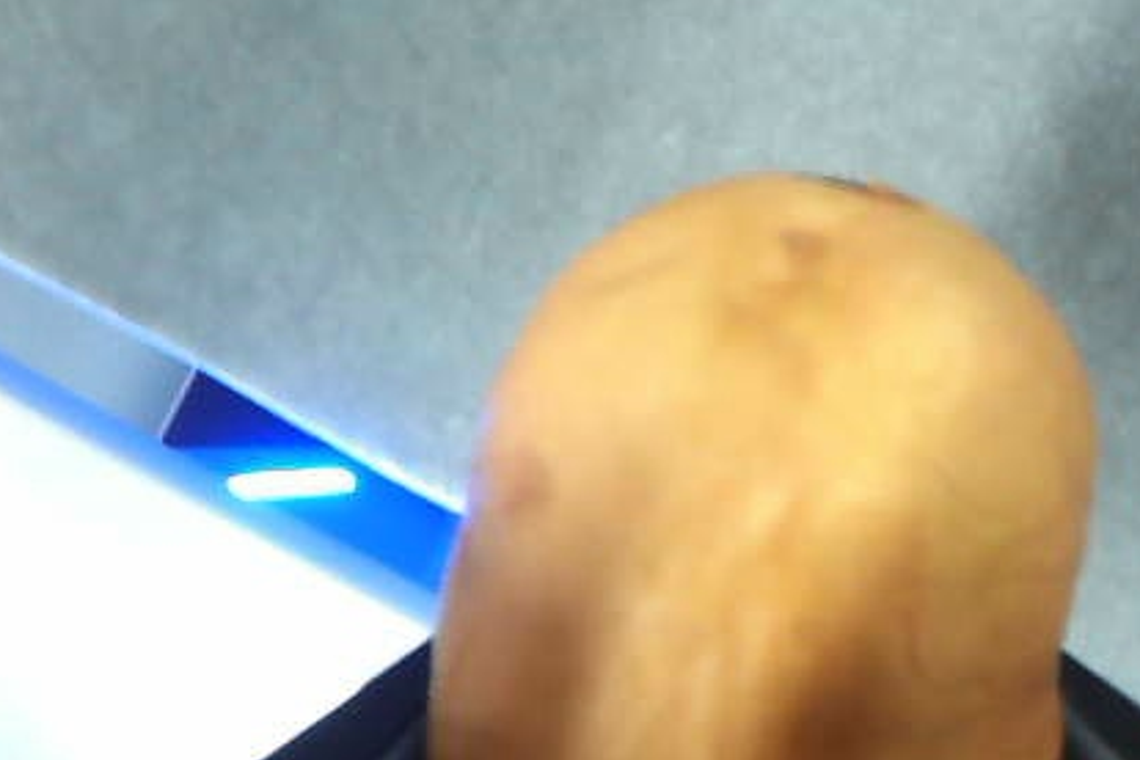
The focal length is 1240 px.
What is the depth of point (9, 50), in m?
0.277
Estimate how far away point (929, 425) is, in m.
0.088
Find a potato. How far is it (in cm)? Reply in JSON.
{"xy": [744, 703], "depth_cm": 8.3}
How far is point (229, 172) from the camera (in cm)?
27.6
